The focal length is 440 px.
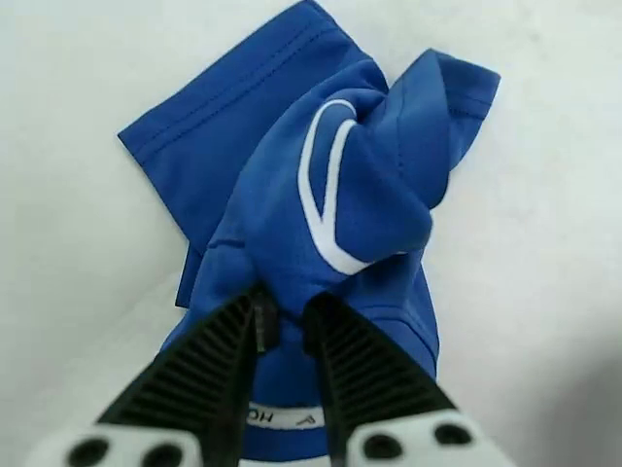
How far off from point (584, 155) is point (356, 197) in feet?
0.483

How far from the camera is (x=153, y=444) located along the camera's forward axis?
2.81 inches

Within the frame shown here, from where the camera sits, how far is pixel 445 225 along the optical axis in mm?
218

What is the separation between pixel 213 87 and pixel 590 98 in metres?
0.179

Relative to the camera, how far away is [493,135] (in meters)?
0.212

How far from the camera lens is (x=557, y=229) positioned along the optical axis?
0.703 ft

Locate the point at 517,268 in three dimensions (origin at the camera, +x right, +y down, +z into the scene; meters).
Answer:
(0.102, 0.016, 0.218)

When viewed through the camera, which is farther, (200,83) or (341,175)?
(200,83)

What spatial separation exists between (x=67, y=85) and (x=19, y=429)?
0.194 metres

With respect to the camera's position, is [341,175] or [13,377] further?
[13,377]

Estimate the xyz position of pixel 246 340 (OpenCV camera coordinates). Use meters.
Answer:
(-0.016, 0.026, 0.109)

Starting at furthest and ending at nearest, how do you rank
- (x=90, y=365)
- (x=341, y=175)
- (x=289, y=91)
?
(x=90, y=365) → (x=289, y=91) → (x=341, y=175)

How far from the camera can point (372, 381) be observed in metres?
0.092

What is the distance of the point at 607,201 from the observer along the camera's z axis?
21.1 centimetres

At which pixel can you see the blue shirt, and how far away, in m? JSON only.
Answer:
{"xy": [340, 195], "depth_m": 0.124}

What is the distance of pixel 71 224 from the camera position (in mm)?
233

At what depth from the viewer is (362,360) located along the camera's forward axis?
9.8 cm

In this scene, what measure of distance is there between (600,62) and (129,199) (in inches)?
9.40
